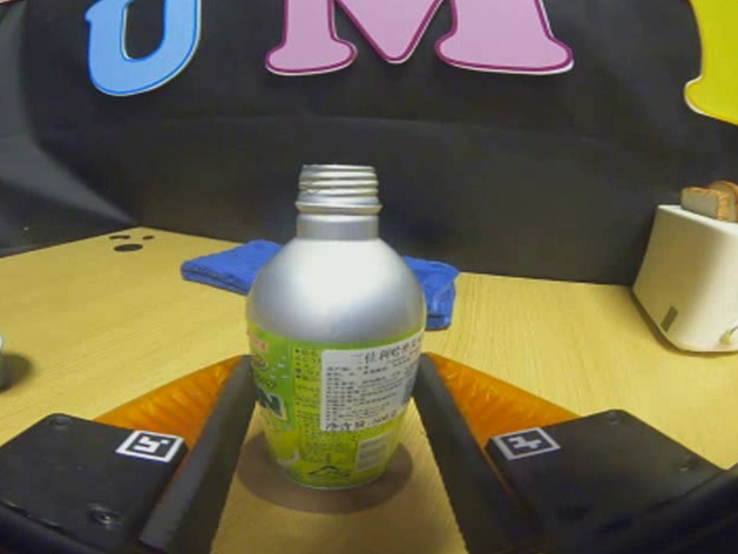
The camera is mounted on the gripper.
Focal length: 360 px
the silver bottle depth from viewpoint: 4 inches
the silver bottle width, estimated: 2 inches
